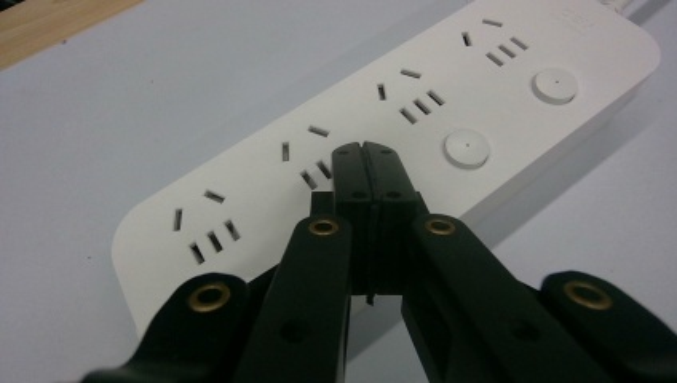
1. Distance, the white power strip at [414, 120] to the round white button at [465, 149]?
2.1 cm.
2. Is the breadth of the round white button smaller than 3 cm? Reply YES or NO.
YES.
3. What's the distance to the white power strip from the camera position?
12.2 cm.
